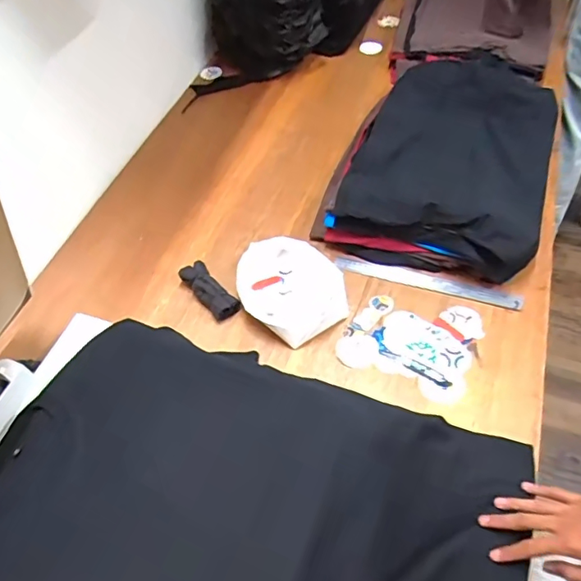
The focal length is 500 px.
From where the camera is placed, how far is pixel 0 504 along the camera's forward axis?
626 millimetres

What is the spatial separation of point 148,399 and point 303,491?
0.816ft

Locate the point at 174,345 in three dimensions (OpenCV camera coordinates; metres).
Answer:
(-0.166, 0.078, 0.722)

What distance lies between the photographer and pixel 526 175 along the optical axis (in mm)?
1015

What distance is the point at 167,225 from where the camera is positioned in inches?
39.52

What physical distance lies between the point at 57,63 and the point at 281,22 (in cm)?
49.8

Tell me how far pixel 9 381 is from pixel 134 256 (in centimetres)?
35.7

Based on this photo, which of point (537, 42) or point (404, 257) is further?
point (537, 42)

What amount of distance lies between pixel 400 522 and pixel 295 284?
41.0 cm

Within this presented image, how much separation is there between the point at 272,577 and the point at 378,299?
0.447 m

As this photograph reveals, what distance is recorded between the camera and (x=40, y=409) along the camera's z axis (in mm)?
668

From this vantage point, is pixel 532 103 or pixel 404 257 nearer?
pixel 404 257

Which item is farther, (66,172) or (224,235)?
(66,172)

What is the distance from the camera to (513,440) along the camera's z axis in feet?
2.360

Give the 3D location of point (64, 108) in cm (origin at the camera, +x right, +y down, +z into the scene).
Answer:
(-49.9, -40.1, 111.4)

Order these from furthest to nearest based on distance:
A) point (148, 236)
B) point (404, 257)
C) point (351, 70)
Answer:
point (351, 70), point (148, 236), point (404, 257)

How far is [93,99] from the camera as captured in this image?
1150mm

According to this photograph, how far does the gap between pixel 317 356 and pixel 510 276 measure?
0.358 metres

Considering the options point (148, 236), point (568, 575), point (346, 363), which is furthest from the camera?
point (148, 236)

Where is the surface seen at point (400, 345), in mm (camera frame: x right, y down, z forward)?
(178, 88, 814)

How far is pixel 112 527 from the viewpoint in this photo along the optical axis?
26.24 inches

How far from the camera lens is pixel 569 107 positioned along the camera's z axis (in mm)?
1423

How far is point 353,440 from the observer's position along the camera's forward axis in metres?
0.687
